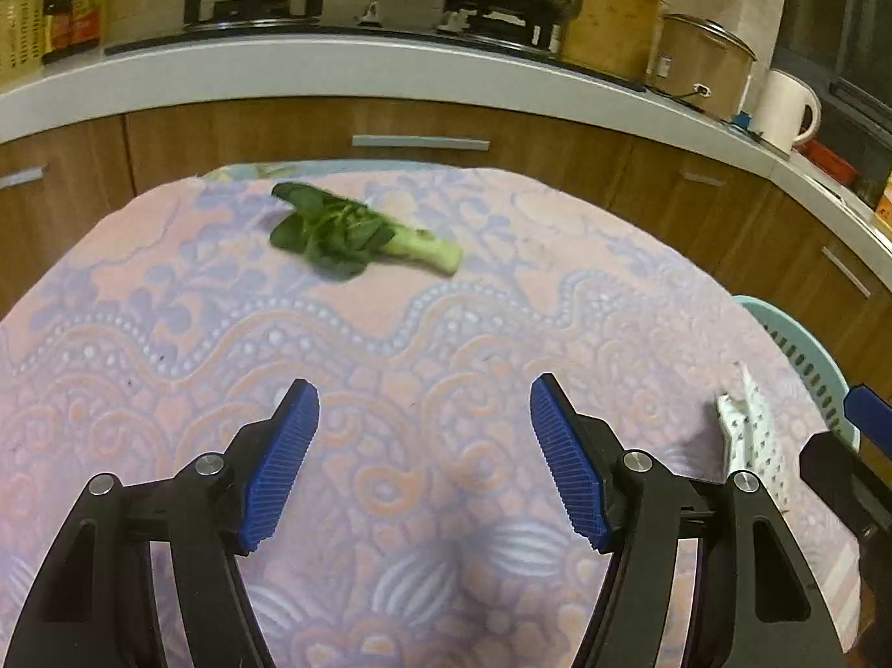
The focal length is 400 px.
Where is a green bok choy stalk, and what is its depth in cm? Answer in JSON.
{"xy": [337, 233], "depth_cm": 21.0}
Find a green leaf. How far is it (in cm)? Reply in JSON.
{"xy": [287, 237], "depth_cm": 22.2}
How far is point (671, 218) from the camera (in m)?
0.58
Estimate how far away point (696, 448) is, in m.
0.16
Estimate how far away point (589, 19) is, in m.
0.81
